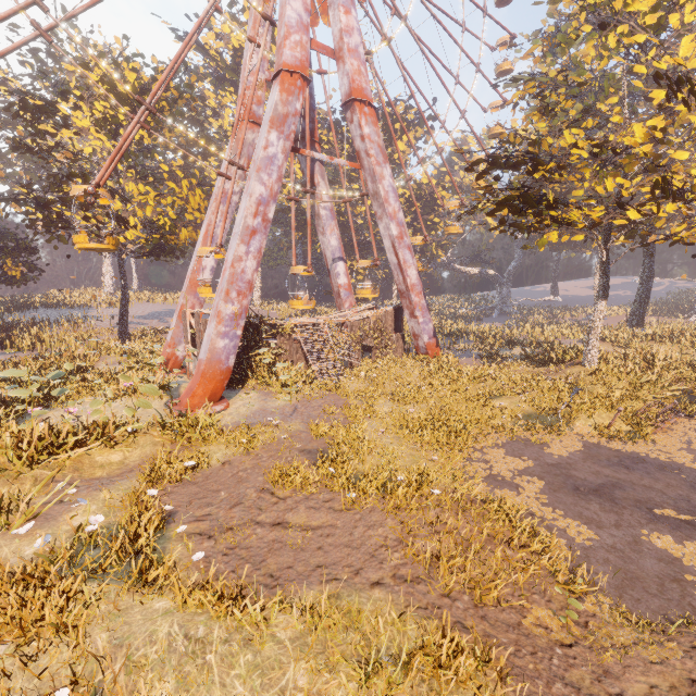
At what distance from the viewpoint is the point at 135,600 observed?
5.14m

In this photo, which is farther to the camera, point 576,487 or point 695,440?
point 695,440

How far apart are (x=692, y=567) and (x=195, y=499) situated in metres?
10.4

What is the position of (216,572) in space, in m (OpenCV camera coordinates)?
(-2.24, 3.84, 5.96)

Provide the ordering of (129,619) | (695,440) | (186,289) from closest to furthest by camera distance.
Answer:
(129,619) < (695,440) < (186,289)

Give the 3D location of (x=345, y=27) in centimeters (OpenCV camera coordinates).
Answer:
(-15, -1716, 1864)

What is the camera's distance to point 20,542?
6.39 meters

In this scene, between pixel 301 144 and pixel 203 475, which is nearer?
pixel 203 475

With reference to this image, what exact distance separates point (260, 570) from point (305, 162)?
25054 millimetres

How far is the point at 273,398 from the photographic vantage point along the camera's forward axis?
52.6 feet

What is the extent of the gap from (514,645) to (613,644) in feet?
4.96

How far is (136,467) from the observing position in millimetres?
10312

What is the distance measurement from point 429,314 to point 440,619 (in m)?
19.2

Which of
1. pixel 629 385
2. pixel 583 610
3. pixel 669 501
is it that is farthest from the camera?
pixel 629 385

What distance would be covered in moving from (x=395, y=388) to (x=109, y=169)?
1765 cm

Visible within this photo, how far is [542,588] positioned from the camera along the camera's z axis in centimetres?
611

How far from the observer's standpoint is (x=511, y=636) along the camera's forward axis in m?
5.15

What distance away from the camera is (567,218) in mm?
15172

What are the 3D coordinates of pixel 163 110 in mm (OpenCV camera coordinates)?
(-13168, -16974, 24859)

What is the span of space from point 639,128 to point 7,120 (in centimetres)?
6710

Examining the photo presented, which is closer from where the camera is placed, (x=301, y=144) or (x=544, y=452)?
(x=544, y=452)

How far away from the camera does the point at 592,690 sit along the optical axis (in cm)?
427

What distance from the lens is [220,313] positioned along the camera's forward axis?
596 inches
